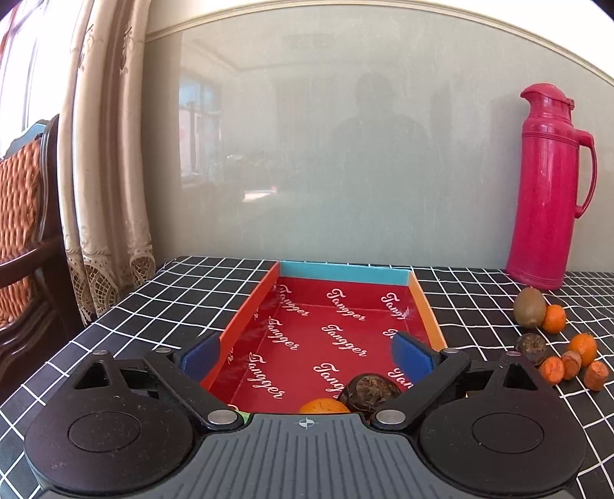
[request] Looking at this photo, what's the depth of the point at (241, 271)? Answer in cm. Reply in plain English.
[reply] Roughly 47.8 cm from the viewpoint.
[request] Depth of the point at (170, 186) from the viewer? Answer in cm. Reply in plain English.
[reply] About 56.5 cm from the camera.
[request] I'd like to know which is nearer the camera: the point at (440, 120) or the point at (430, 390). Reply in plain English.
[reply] The point at (430, 390) is closest.
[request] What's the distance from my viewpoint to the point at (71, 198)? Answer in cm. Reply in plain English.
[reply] The camera is 42.0 cm from the point at (71, 198).
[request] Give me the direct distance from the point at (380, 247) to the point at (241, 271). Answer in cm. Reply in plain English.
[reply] Best guess: 26.4 cm.
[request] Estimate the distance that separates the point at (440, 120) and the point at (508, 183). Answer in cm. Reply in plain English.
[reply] About 18.9 cm.
